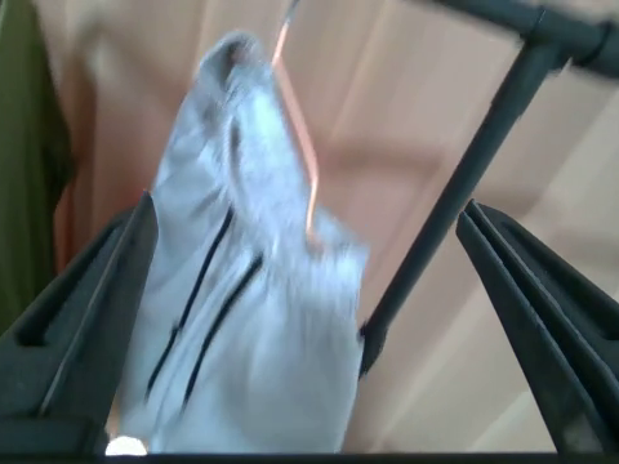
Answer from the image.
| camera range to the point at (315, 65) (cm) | 49 |
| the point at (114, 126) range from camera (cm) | 53 |
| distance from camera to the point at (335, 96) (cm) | 51 |
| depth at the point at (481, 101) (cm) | 52 |
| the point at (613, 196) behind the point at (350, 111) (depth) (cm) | 11 |
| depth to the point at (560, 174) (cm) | 60 |
